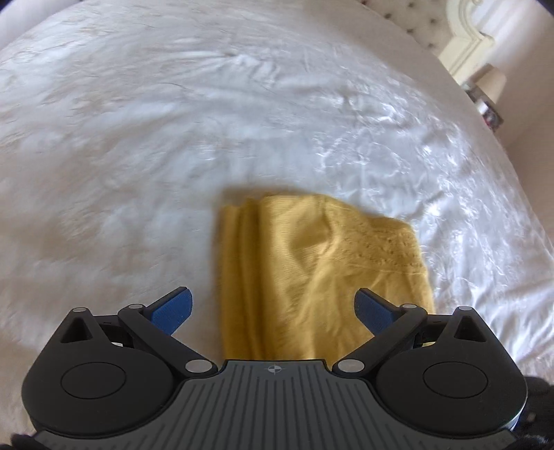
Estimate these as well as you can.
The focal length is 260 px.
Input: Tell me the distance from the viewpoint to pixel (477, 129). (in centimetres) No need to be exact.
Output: 76
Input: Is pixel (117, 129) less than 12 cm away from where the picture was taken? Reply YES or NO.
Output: NO
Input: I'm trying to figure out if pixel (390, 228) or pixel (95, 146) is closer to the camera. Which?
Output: pixel (95, 146)
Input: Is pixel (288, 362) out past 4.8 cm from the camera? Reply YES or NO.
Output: YES
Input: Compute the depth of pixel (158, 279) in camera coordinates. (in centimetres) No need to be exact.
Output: 18
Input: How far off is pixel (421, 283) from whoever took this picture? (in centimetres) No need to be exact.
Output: 22
